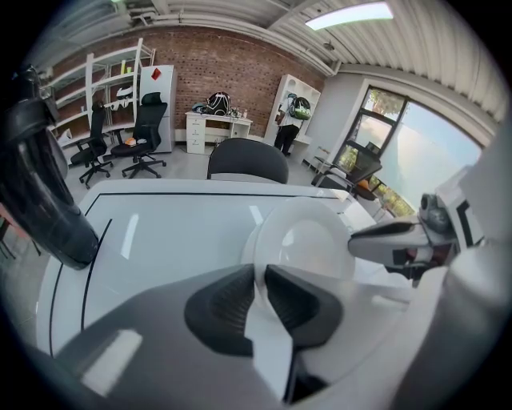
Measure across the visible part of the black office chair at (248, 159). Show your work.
Physical size ≈ 41.8 cm
Edges: (209, 157), (287, 162)
Size in the image = √((287 - 209)² + (162 - 157)²) = 78 px
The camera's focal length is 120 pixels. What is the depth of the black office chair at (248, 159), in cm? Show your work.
Distance = focal length · physical size / size in the image = 120 · 41.8 / 78 = 64.3 cm
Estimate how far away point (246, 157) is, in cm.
60.3
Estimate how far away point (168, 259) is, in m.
0.122
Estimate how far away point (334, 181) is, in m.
1.404
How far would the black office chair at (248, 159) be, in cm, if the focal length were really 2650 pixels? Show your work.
Distance = focal length · physical size / size in the image = 2650 · 41.8 / 78 = 1420.1 cm
